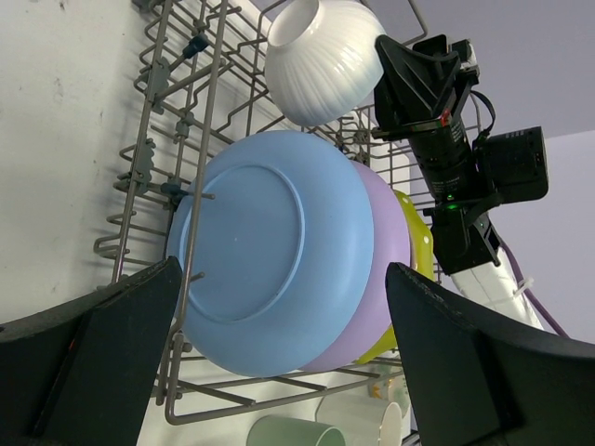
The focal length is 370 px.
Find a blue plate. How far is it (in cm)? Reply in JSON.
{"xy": [284, 253], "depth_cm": 24.2}
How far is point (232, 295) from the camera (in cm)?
25.4
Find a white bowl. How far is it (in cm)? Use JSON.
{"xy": [323, 67], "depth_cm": 29.1}
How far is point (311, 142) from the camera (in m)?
0.270
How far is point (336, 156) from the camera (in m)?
0.261
